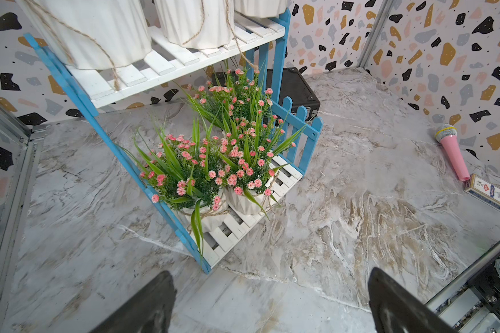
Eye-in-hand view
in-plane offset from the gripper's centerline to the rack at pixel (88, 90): Left by 6.4 inches and up by 2.8 inches
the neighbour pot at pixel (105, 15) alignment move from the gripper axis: Left by 5.6 inches and up by 4.9 inches
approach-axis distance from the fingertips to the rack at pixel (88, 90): 4.8 inches
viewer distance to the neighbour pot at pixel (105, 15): 6.5 inches
